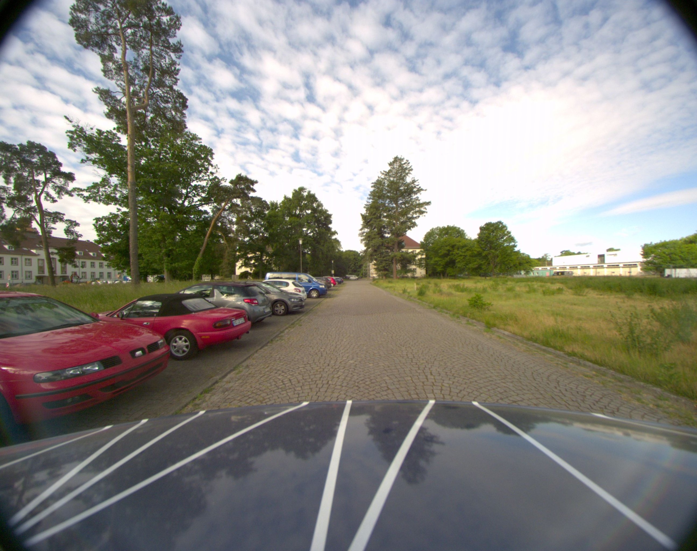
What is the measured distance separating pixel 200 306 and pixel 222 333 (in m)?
1.43

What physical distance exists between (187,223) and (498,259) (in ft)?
182

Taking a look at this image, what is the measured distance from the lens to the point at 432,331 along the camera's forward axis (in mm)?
7415

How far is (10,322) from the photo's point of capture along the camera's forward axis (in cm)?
368

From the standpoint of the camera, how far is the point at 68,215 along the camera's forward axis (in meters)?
38.5

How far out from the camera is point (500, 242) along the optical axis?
4572 cm

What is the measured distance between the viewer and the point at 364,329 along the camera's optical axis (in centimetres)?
770

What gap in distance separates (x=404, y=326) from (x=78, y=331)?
738 cm

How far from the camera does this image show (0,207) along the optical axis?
33.3 m

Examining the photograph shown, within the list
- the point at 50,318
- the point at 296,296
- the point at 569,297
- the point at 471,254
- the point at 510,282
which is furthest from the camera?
the point at 471,254

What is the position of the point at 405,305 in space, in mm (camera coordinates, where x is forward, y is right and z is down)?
(13694, 3085, 1529)

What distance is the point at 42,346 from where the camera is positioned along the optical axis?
115 inches

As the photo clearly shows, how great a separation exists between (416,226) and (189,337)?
5538cm

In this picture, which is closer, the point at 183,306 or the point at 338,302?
the point at 183,306

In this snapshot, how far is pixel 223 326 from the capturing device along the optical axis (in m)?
4.93

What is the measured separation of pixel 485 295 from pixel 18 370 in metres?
19.5

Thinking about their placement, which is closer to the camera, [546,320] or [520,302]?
[546,320]

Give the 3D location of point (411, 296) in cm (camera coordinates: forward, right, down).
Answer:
(1768, 441, 130)

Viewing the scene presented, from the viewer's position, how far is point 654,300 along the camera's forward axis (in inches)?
484

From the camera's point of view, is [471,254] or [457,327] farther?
[471,254]

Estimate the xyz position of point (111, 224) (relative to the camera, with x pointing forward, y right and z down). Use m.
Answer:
(54.98, -53.44, -12.10)

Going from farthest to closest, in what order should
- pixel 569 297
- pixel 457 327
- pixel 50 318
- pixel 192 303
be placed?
pixel 569 297
pixel 457 327
pixel 192 303
pixel 50 318

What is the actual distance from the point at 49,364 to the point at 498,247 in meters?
54.2
